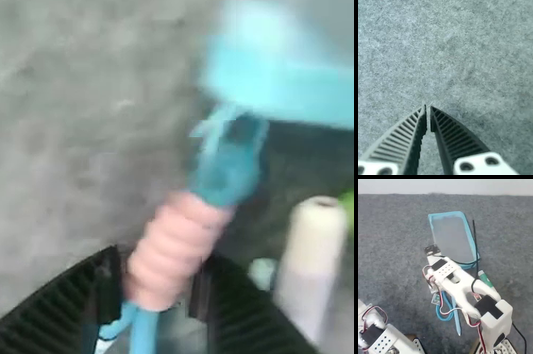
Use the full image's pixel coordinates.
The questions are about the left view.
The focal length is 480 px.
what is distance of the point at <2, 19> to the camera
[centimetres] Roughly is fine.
10 cm
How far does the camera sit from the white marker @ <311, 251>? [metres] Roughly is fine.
0.11 m
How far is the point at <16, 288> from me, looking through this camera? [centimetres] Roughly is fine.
13 cm
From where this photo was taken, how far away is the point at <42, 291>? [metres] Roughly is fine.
0.11 m
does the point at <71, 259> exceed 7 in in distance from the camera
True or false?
false
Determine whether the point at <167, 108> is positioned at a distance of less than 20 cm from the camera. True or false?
true
